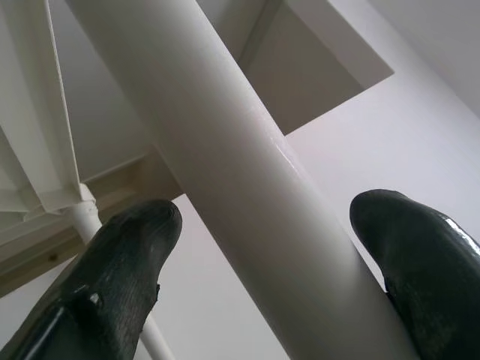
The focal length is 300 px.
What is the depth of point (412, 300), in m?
0.066
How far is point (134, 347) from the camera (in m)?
0.068
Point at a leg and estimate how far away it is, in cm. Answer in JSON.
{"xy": [248, 187], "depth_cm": 7.7}
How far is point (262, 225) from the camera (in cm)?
7.6
